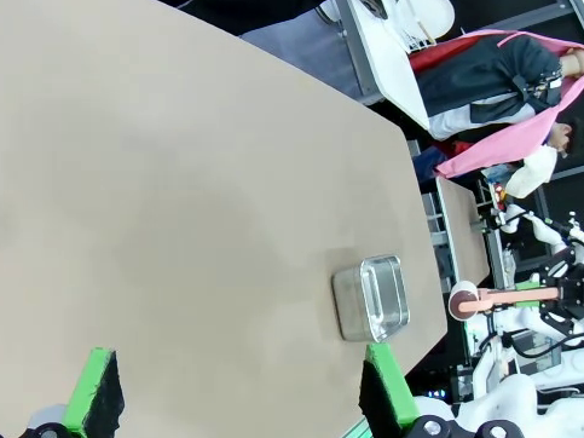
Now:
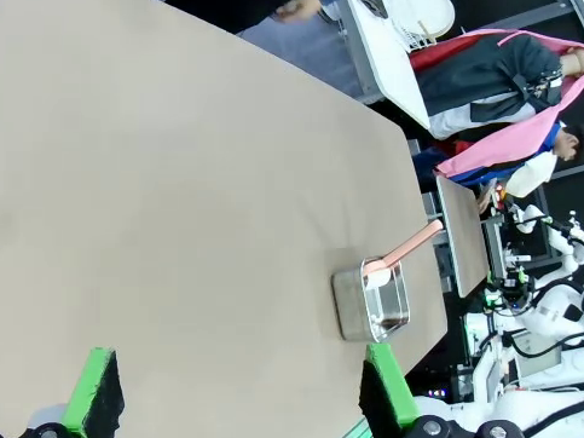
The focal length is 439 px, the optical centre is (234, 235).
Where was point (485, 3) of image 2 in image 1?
[485, 3]
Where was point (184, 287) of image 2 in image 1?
[185, 287]
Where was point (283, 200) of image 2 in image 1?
[283, 201]
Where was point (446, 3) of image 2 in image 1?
[446, 3]
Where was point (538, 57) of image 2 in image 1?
[538, 58]
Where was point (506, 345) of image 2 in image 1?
[505, 346]
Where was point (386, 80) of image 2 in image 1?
[386, 81]
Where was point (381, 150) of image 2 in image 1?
[381, 151]
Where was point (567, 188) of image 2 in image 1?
[566, 188]
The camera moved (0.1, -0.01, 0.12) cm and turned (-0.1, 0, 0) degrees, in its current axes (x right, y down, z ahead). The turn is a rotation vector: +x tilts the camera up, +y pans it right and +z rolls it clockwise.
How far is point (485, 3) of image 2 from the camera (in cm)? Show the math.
Match in image 1: (485, 3)
Lens distortion: too large to triangulate
Depth ~ 418.1 cm
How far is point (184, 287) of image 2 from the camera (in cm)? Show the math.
Match in image 1: (185, 287)
Lens distortion: small
Without the rotation = (185, 287) rotated by (0.1, 0, 0) degrees = (185, 286)
Disparity in x = 185 - 184 = 1 px, too small to triangulate
Depth ~ 41.9 cm
